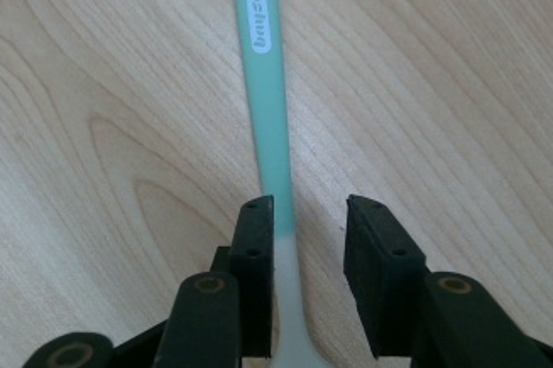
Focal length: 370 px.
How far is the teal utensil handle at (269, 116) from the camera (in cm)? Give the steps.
Physical size ≈ 1.3 cm
Edge pixels: (251, 118), (286, 115)
Size in pixels = √((286 - 251)² + (118 - 115)²) = 35 px
Distance from the camera = focal length · physical size / size in pixels = 370 · 1.3 / 35 = 13.7 cm
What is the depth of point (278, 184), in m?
0.131
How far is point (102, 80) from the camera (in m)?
0.131
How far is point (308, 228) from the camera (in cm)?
13.3
